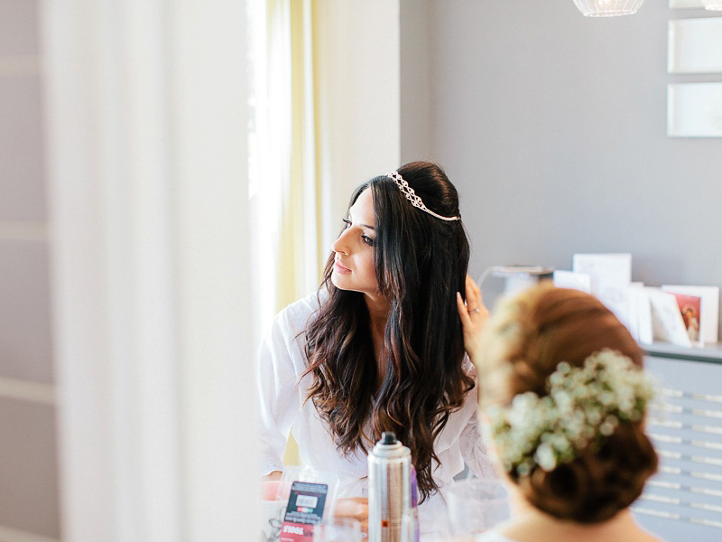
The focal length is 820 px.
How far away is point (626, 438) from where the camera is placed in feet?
3.07

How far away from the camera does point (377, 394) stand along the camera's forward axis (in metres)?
2.07

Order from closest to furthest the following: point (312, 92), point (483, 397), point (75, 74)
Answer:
1. point (75, 74)
2. point (483, 397)
3. point (312, 92)

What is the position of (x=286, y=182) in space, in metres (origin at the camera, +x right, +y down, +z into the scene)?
(-0.28, -0.33, 3.08)

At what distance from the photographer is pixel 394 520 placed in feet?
4.43

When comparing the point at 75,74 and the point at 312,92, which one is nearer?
the point at 75,74

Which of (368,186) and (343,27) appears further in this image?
(343,27)

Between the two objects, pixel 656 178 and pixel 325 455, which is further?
pixel 656 178

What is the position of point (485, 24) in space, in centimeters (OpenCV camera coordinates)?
(54, -106, 355)

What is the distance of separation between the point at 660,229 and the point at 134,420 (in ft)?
10.0

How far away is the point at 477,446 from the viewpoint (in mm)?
2006

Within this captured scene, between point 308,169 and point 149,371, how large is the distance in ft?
8.70

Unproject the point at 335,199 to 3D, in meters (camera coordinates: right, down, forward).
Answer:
(-0.10, -0.29, 3.34)

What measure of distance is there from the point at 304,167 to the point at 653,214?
142cm

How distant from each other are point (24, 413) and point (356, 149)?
2822mm

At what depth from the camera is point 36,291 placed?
0.63 meters

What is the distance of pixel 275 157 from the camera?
2.99 m

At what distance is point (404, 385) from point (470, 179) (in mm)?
1810

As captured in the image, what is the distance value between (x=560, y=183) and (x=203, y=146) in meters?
3.00

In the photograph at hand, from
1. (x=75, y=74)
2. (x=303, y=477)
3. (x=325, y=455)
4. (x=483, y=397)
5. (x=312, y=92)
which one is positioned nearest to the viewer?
(x=75, y=74)

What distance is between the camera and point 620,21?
331 centimetres

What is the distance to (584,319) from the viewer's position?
38.8 inches

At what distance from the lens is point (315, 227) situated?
3.26m
